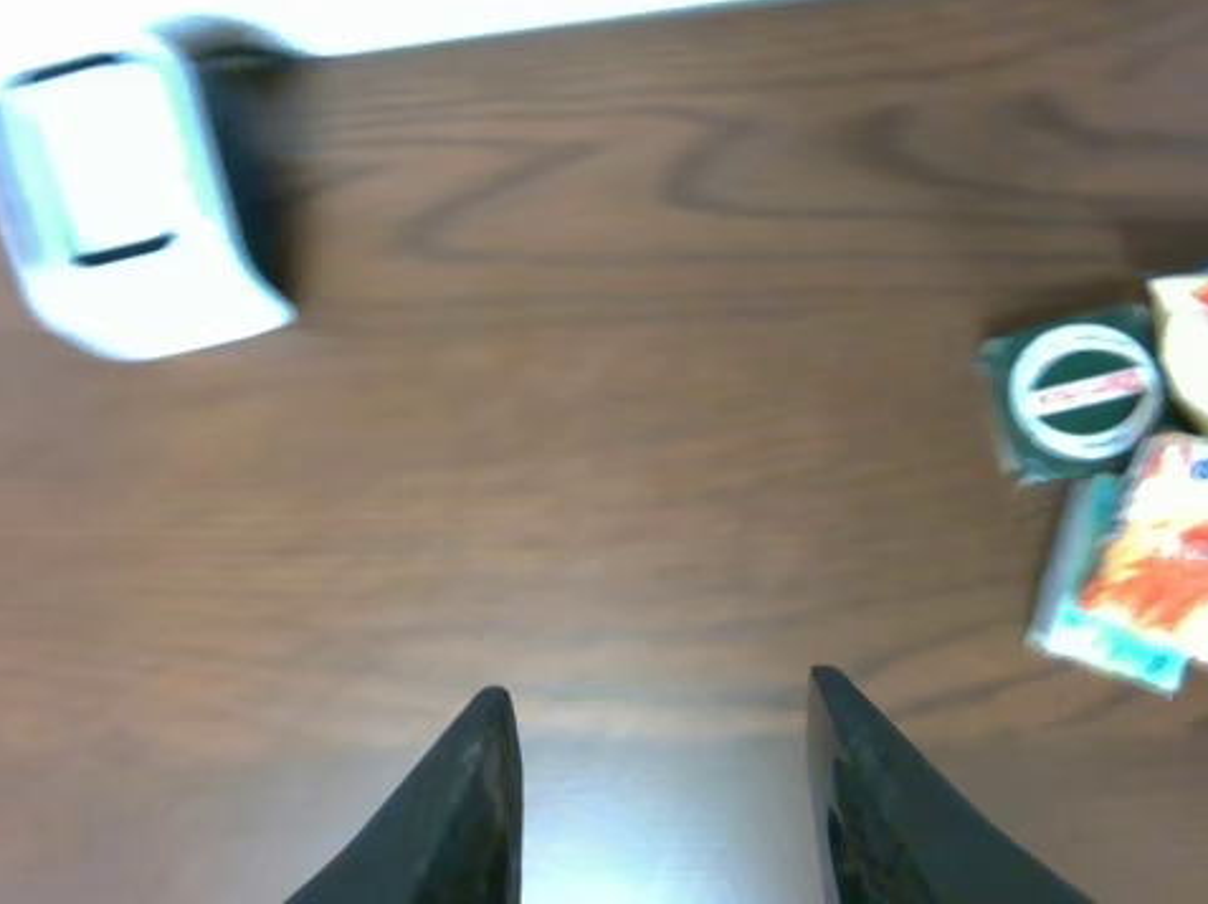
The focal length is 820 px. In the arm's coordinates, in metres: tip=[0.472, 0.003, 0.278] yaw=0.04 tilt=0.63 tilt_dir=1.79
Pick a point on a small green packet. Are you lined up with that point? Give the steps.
Small green packet: pixel (1069, 370)
Where the gripper would land if it went straight down: (721, 641)
Error right in the picture: about 0.148 m
Error up in the picture: about 0.113 m
Picture right, in the arm's axes = (cos(yaw), sin(yaw)) = (cos(0.04), sin(0.04)) = (0.999, 0.040)
Picture up, in the arm's axes = (-sin(yaw), cos(yaw)) = (-0.040, 0.999)
Move = error right * picture right + error up * picture up = 0.148 * (0.999, 0.040) + 0.113 * (-0.040, 0.999) = (0.143, 0.119) m
Target = tip + move = (0.472, 0.003) + (0.143, 0.119) = (0.615, 0.122) m
Distance to move = sqrt(0.143^2 + 0.119^2) = 0.186 m
Lined up (within 0.02 m)? 0.186 >= 0.02, so no
